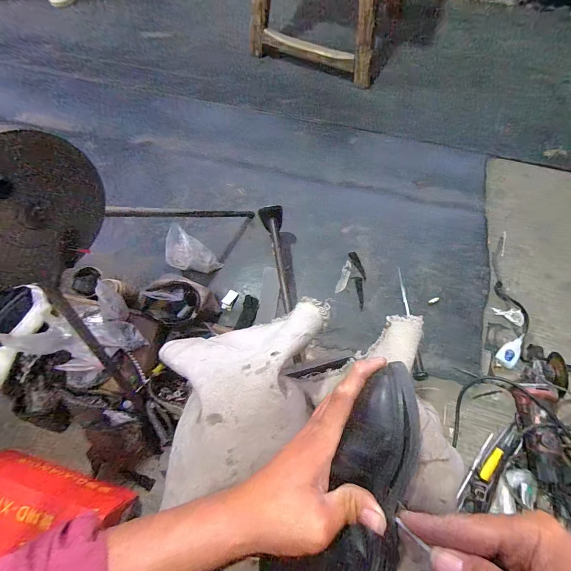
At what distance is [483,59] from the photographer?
0.871 metres

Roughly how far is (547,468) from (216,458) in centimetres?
66.9

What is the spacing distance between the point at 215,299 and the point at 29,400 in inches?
14.97

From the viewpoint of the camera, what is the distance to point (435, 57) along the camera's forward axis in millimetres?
878

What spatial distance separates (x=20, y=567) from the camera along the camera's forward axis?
22.4 cm

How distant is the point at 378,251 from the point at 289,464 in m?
0.610

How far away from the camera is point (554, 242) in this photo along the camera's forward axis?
758 mm

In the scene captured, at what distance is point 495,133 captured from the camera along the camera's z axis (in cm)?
95.8

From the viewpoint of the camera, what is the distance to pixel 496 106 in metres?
0.929

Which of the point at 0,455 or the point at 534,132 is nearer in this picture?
the point at 0,455

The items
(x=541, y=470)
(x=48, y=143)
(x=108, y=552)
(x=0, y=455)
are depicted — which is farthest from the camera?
(x=0, y=455)

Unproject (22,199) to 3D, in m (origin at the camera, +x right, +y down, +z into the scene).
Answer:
(-0.273, -0.092, 0.352)

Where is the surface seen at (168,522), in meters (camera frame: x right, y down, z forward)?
(-0.085, 0.176, 0.244)

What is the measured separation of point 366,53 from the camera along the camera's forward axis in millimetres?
774

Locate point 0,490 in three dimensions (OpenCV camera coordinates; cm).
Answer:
(-50.1, 36.3, 61.1)

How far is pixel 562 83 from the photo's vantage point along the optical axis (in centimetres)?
83.4

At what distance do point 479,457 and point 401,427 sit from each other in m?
0.572

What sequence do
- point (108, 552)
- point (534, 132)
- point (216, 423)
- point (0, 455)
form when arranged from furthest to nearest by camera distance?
point (534, 132)
point (0, 455)
point (216, 423)
point (108, 552)

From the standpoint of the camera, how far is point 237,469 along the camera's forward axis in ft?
0.910

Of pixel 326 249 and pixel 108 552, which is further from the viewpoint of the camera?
pixel 326 249

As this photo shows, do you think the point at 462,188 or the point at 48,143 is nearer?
the point at 48,143

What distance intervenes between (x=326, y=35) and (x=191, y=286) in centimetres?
96.7

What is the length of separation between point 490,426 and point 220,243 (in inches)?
29.64
